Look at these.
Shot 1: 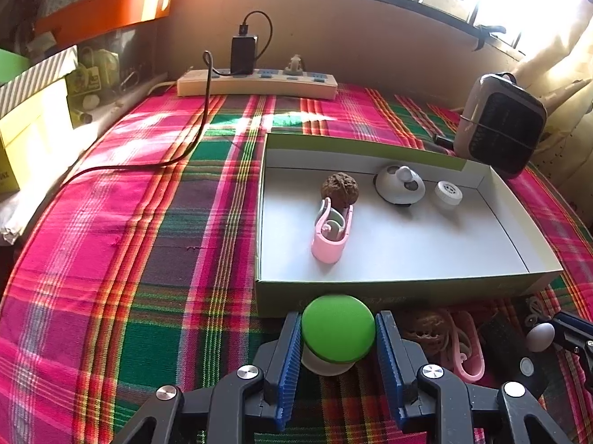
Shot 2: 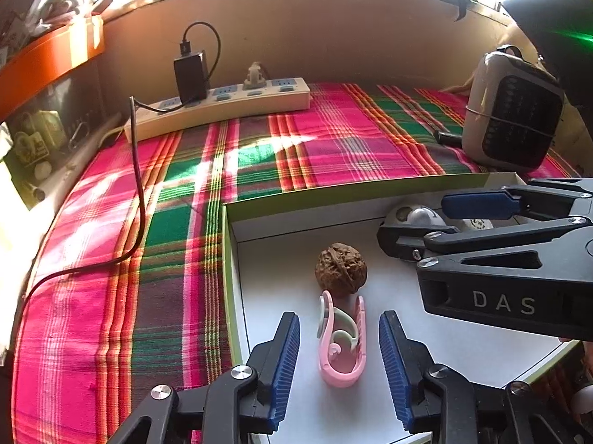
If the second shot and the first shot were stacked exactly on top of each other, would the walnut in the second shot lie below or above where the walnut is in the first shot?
below

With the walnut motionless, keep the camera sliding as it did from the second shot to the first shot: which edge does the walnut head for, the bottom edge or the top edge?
the top edge

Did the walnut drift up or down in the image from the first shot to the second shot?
down

